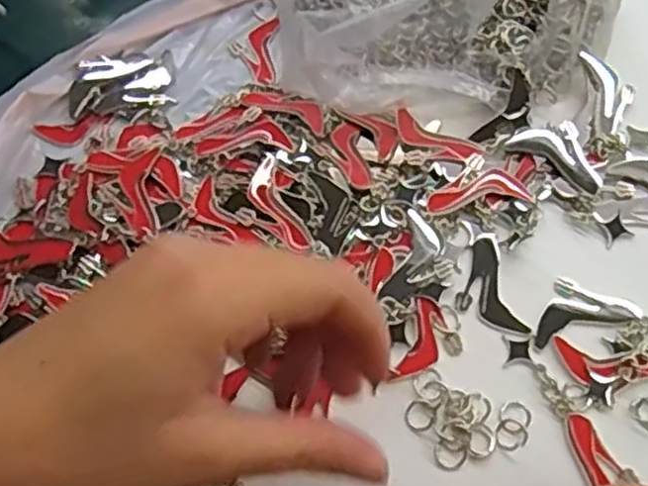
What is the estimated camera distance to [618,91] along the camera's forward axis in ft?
1.138

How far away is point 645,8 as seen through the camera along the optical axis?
372 millimetres

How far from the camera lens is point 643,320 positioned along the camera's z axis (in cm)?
30.7

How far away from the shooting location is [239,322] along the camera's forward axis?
208 millimetres

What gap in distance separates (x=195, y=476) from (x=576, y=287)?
0.184 metres

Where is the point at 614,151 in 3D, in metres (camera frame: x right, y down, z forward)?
(0.137, -0.043, 0.337)

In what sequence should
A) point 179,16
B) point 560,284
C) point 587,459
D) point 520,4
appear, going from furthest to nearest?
point 179,16
point 520,4
point 560,284
point 587,459

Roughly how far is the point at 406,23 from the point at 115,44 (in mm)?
147

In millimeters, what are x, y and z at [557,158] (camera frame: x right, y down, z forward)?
(109, -39, 335)

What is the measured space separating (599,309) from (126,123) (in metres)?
0.238

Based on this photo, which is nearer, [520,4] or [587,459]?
[587,459]

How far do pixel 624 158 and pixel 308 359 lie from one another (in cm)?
17.8

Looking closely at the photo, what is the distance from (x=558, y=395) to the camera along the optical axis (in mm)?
300

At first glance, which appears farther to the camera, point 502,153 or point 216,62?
point 216,62

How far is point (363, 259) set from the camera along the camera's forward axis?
32.7 centimetres

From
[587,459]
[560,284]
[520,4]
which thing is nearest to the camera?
[587,459]

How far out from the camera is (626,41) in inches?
14.27

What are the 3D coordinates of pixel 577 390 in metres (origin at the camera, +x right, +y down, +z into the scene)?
(0.104, 0.061, 0.300)

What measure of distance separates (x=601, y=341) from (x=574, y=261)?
0.038 meters

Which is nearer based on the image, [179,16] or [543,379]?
[543,379]

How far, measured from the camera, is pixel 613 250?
12.74 inches

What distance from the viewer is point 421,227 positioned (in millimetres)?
329

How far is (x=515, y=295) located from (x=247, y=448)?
0.151 metres
